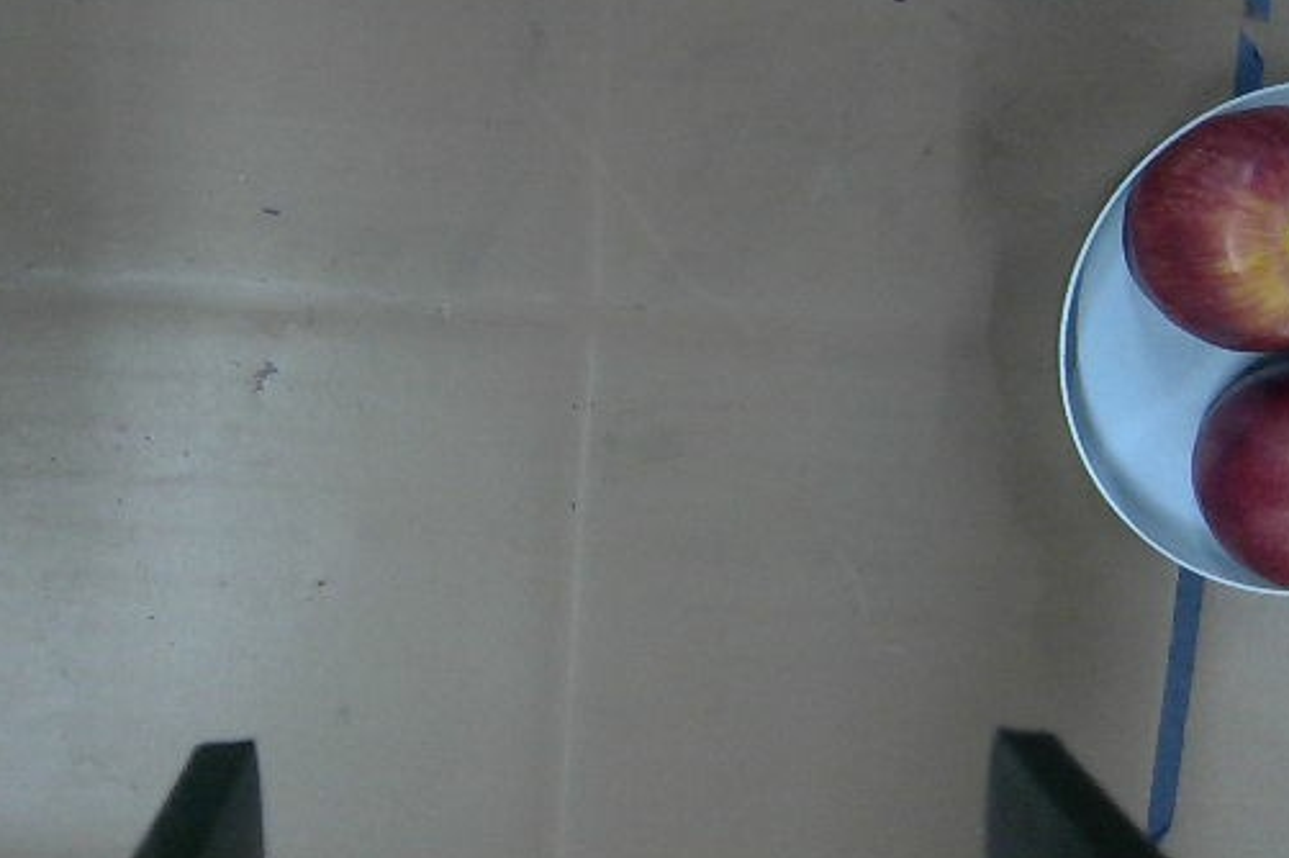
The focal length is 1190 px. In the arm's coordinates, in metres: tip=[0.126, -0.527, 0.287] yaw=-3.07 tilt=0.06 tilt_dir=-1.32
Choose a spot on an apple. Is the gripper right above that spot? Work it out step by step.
Apple: pixel (1233, 217)
Going straight down, the gripper lands at: (576, 455)
Gap right in the image ~ 0.201 m
Gap up in the image ~ 0.081 m
Image right, in the arm's axes = (cos(yaw), sin(yaw)) = (cos(-3.07), sin(-3.07)) = (-0.997, -0.072)
Image up, in the arm's axes = (-sin(yaw), cos(yaw)) = (0.072, -0.997)
Move = gap right * image right + gap up * image up = 0.201 * (-0.997, -0.072) + 0.081 * (0.072, -0.997) = (-0.195, -0.095) m
New position = tip + move = (0.126, -0.527) + (-0.195, -0.095) = (-0.069, -0.622) m
Distance to move = sqrt((-0.195)**2 + (-0.095)**2) = 0.217 m
Lined up (within 0.02 m)? 0.217 >= 0.02, so no
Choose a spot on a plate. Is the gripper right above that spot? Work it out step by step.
Plate: pixel (1143, 384)
Going straight down, the gripper lands at: (576, 455)
Gap right in the image ~ 0.205 m
Gap up in the image ~ 0.024 m
Image right, in the arm's axes = (cos(yaw), sin(yaw)) = (cos(-3.07), sin(-3.07)) = (-0.997, -0.072)
Image up, in the arm's axes = (-sin(yaw), cos(yaw)) = (0.072, -0.997)
Move = gap right * image right + gap up * image up = 0.205 * (-0.997, -0.072) + 0.024 * (0.072, -0.997) = (-0.203, -0.039) m
New position = tip + move = (0.126, -0.527) + (-0.203, -0.039) = (-0.077, -0.566) m
Distance to move = sqrt((-0.203)**2 + (-0.039)**2) = 0.207 m
Lined up (within 0.02 m)? 0.207 >= 0.02, so no
